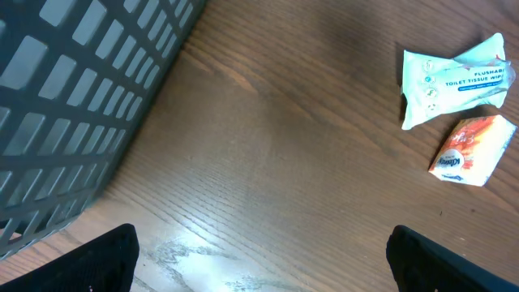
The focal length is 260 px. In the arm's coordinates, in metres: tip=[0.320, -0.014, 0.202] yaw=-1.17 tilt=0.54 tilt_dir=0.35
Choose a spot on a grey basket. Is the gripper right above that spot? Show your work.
Grey basket: pixel (89, 49)
Spot straight below the gripper: (254, 191)
Error right in the picture ≈ -0.105 m
Error up in the picture ≈ 0.098 m
Picture right, in the arm's axes = (cos(yaw), sin(yaw)) = (cos(-1.17), sin(-1.17)) = (0.390, -0.921)
Picture up, in the arm's axes = (-sin(yaw), cos(yaw)) = (0.921, 0.390)
Move = error right · picture right + error up · picture up = -0.105 · (0.390, -0.921) + 0.098 · (0.921, 0.390) = (0.049, 0.135) m
Goal = tip + move = (0.320, -0.014) + (0.049, 0.135) = (0.369, 0.121) m
Distance to move = √(0.049² + 0.135²) = 0.144 m
Lined up (within 0.02 m)? 0.144 ≥ 0.02, so no
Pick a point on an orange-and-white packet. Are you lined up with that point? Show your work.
Orange-and-white packet: pixel (476, 144)
Spot straight below the gripper: (254, 191)
Error right in the picture ≈ 0.226 m
Error up in the picture ≈ 0.053 m
Picture right, in the arm's axes = (cos(yaw), sin(yaw)) = (cos(-1.17), sin(-1.17)) = (0.390, -0.921)
Picture up, in the arm's axes = (-sin(yaw), cos(yaw)) = (0.921, 0.390)
Move = error right · picture right + error up · picture up = 0.226 · (0.390, -0.921) + 0.053 · (0.921, 0.390) = (0.137, -0.187) m
Goal = tip + move = (0.320, -0.014) + (0.137, -0.187) = (0.457, -0.201) m
Distance to move = √(0.137² + (-0.187)²) = 0.232 m
Lined up (within 0.02 m)? 0.232 ≥ 0.02, so no
